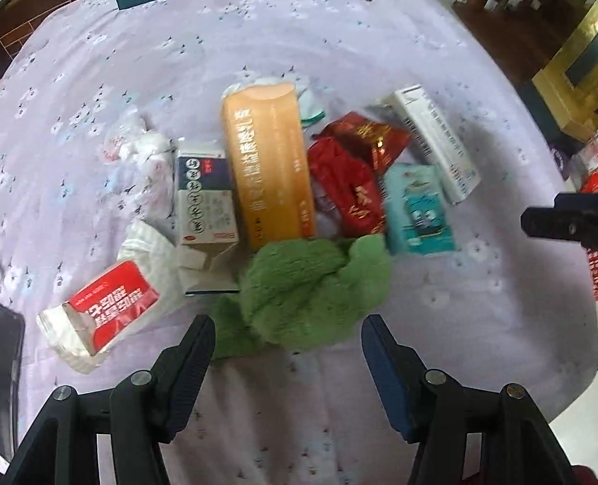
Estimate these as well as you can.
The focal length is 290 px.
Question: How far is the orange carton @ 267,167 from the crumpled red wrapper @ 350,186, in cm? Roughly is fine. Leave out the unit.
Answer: 6

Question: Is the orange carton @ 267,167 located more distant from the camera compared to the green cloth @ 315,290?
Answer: Yes

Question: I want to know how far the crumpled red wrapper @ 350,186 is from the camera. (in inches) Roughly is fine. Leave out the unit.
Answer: 8

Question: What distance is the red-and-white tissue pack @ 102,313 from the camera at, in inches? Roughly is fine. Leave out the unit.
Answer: 6

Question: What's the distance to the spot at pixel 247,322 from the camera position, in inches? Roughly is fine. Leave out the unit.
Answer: 6

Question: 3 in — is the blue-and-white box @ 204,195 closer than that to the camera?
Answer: No

